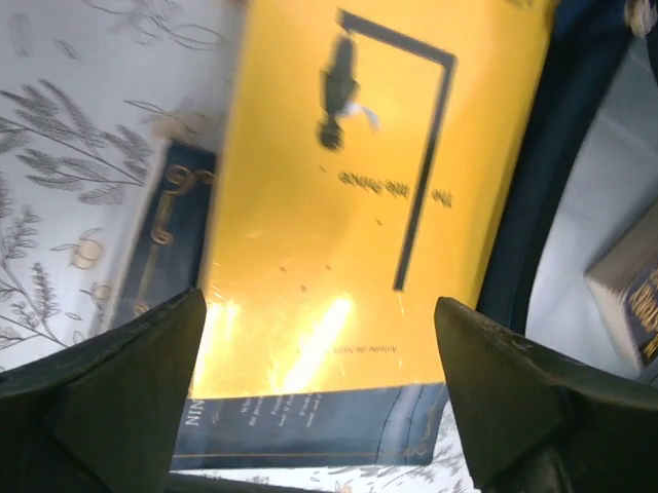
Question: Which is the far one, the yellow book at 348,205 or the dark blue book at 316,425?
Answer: The dark blue book is further.

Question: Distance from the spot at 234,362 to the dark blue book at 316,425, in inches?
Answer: They're about 3.3 in apart.

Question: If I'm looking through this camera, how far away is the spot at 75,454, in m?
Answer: Depth: 0.074 m.

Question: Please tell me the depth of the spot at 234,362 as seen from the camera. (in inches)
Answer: Looks like 7.2 in.

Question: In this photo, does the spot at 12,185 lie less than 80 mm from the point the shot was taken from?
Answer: No.

